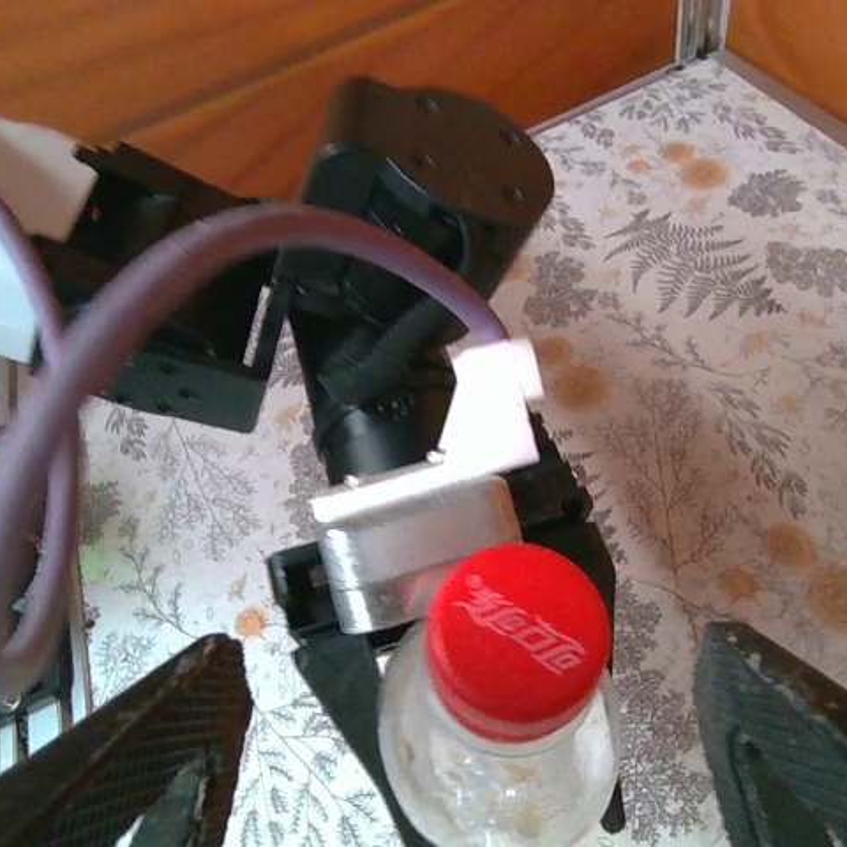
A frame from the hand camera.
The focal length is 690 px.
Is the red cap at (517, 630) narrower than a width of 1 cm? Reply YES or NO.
NO.
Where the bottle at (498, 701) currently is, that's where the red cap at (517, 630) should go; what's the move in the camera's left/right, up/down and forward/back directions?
Left 0 cm, down 1 cm, back 0 cm.
